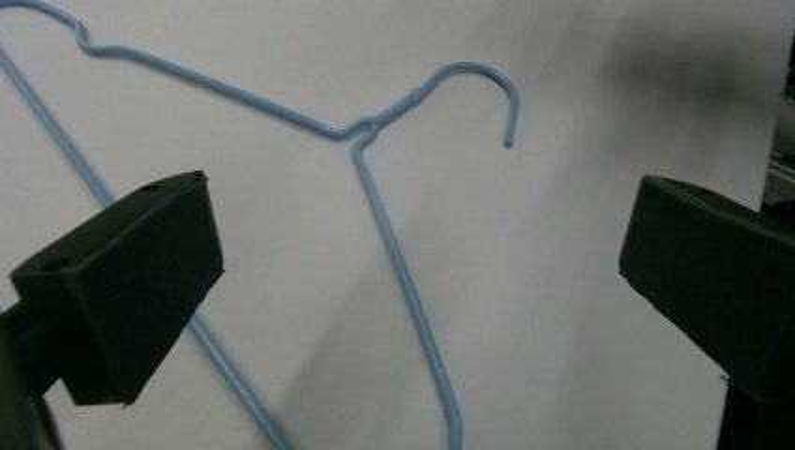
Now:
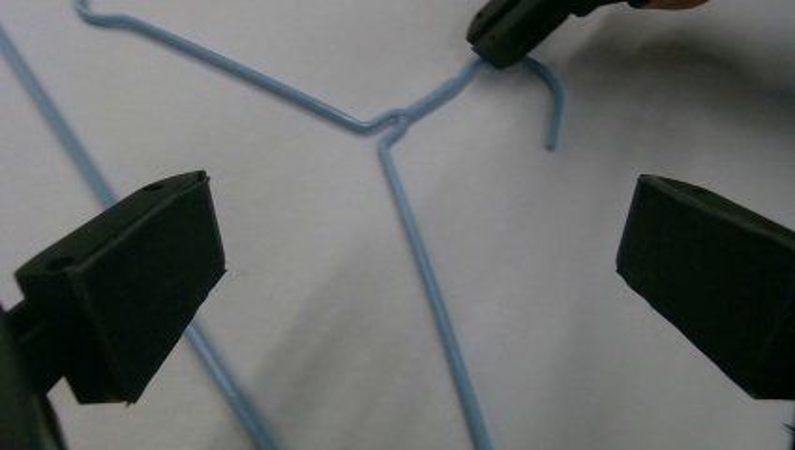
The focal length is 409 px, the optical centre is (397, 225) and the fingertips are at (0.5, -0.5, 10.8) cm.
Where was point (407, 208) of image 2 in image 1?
[379, 205]
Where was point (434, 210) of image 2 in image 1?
[406, 210]
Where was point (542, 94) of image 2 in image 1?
[501, 100]
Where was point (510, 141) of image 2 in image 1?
[472, 141]
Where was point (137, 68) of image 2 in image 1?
[134, 92]
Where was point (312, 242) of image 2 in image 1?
[296, 240]
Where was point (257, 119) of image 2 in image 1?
[242, 131]
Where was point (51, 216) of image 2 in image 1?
[59, 223]
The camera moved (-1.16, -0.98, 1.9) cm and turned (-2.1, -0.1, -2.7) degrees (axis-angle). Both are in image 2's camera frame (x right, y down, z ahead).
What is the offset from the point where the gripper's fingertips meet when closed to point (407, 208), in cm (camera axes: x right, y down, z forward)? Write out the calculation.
Same point in image 1: (379, 205)
Lens distortion: small
Corrected for the turn = (379, 205) rotated by (2.1, 0.1, 2.7) degrees = (381, 189)
Parallax in x = 381 - 407 = -26 px
Pixels from centre = 381 - 397 = -16 px
Depth = (focal length * move right - pixels from centre * move ahead) / parallax = (409 * (-1.16) - (-16) * 1.9) / (-26) = (-474.44 - (-30.4)) / (-26) = -444.04 / (-26) = 17.1 cm
Right of the camera = (x - centre x) * depth / focal length = (407 - 397) * 17.1 / 409 = 0.4 cm
Down from the camera = (y - centre y) * depth / focal length = (208 - 225) * 17.1 / 409 = -0.7 cm
From the fingertips = (right, down, depth) - fingertips = (0.4, -0.7, 17.1) - (0.5, -0.5, 10.8) = (-0.1, -0.2, 6.3) cm
Between the fingers? no
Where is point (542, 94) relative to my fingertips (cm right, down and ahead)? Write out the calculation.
Same point in image 1: (501, 100)
Lens distortion: small
Corrected for the turn = (501, 100) rotated by (2.1, 0.1, 2.7) degrees = (509, 89)
Parallax in x = 509 - 542 = -33 px
Pixels from centre = 509 - 397 = 112 px
Depth = (focal length * move right - pixels from centre * move ahead) / parallax = (409 * (-1.16) - 112 * 1.9) / (-33) = (-474.44 - 212.8) / (-33) = -687.24 / (-33) = 20.8 cm
Right of the camera = (x - centre x) * depth / focal length = (542 - 397) * 20.8 / 409 = 7.4 cm
Down from the camera = (y - centre y) * depth / focal length = (94 - 225) * 20.8 / 409 = -6.7 cm
From the fingertips = (right, down, depth) - fingertips = (7.4, -6.7, 20.8) - (0.5, -0.5, 10.8) = (6.9, -6.2, 10.0) cm
Between the fingers? no
